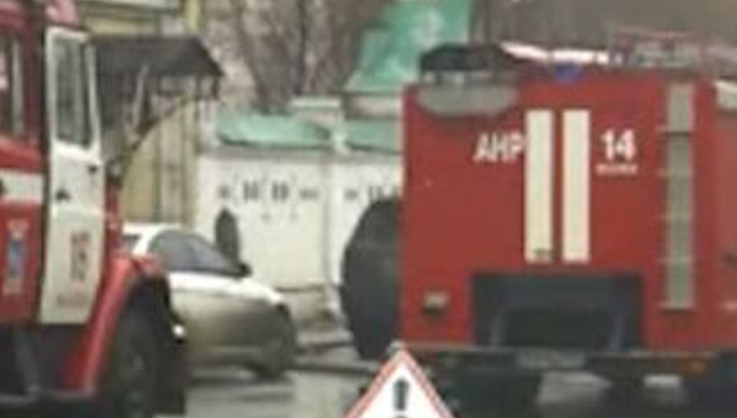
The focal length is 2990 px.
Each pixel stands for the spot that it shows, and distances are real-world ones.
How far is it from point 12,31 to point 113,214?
1764mm

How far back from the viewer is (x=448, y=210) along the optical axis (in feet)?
75.7

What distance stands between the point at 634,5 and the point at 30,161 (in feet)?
125

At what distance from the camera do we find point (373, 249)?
95.5 ft

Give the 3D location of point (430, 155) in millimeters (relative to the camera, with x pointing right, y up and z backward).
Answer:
(479, 418, -23165)

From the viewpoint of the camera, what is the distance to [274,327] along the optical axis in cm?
2722

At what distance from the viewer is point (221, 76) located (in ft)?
61.9

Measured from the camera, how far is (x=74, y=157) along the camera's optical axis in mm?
16333

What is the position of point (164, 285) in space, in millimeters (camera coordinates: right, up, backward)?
(-1204, -454, -17602)

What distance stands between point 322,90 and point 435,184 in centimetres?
2847

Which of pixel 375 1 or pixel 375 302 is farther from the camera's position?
pixel 375 1

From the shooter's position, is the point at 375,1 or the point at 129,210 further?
the point at 375,1

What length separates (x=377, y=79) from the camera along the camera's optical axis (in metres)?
41.8

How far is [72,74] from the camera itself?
16.4m

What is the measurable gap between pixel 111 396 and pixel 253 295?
9.96 metres

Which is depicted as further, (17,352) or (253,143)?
(253,143)

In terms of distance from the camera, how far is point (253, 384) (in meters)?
27.1

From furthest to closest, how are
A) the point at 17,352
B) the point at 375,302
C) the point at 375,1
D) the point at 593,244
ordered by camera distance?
1. the point at 375,1
2. the point at 375,302
3. the point at 593,244
4. the point at 17,352

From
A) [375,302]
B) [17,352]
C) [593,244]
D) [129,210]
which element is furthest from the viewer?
[129,210]

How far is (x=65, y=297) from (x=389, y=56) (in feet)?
81.9

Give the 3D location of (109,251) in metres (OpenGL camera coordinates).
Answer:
(-1.47, -0.24, -16.90)

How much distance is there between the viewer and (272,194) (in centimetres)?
3702

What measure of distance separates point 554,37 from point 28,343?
33555mm
